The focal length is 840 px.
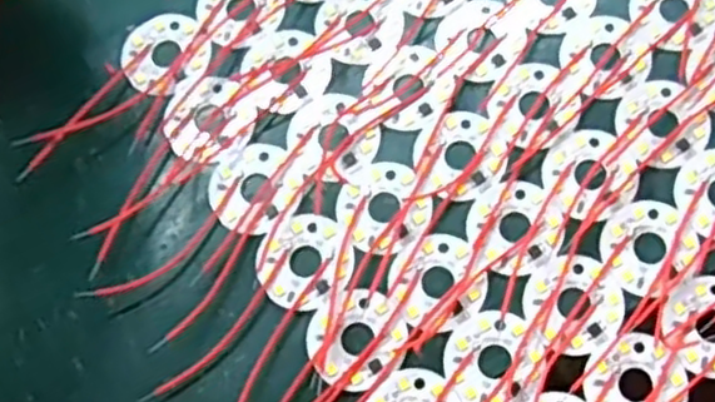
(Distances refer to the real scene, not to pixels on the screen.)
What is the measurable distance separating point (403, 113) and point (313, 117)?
0.031m

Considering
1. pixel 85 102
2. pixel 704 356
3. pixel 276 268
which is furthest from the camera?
pixel 85 102

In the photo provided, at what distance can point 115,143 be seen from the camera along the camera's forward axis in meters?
0.302

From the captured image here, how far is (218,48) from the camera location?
12.01 inches

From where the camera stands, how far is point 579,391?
250 mm

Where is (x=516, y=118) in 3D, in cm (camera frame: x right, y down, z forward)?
(5.4, -2.8, 27.9)

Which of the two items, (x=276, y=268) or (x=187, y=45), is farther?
(x=187, y=45)

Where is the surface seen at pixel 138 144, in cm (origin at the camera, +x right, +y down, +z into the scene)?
(-7.3, -1.9, 30.0)

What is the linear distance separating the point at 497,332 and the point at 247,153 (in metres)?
0.104

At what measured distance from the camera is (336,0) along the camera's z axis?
0.304 metres

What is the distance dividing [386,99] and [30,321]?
0.136 m

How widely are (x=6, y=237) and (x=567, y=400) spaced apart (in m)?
0.192

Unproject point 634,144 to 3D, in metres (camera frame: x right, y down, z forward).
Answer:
(0.093, -0.019, 0.270)

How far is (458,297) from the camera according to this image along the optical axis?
26.5cm

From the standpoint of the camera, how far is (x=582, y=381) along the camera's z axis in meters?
0.251

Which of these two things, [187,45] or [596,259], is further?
[187,45]

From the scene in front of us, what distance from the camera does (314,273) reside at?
0.275 metres

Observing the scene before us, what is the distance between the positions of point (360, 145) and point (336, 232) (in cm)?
3.1

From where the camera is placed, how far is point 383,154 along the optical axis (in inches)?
11.14

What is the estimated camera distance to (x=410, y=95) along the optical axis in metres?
0.288

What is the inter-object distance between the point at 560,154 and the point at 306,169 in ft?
0.280

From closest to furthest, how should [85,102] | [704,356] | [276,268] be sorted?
[704,356], [276,268], [85,102]

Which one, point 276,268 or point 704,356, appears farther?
point 276,268
